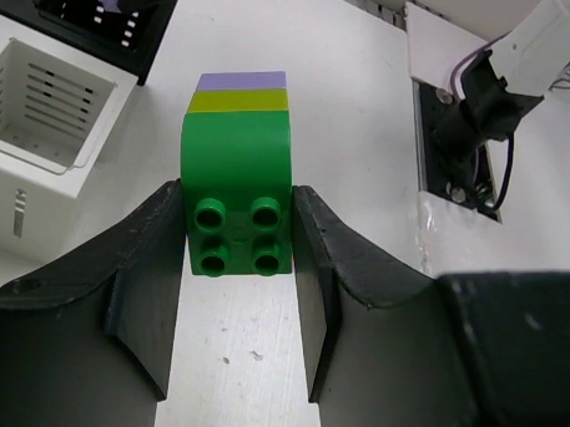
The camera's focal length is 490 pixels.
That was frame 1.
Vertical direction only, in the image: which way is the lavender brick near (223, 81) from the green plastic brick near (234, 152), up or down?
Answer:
up
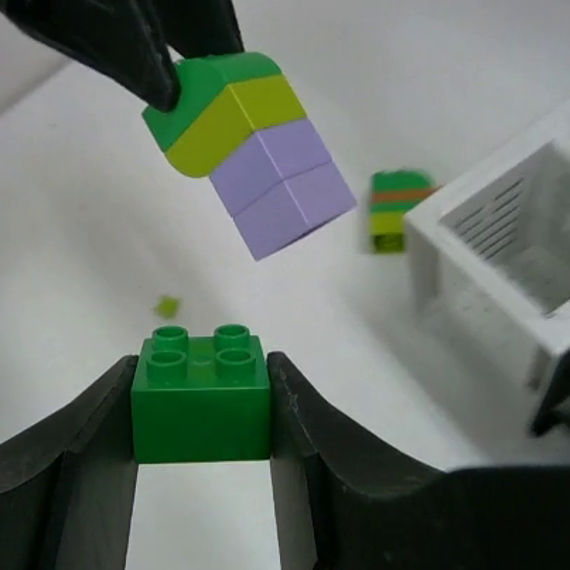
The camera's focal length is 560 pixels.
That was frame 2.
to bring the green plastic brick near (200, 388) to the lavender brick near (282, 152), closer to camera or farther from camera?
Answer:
farther
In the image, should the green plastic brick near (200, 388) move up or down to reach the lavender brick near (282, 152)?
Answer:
up
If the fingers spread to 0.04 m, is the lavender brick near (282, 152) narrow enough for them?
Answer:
yes
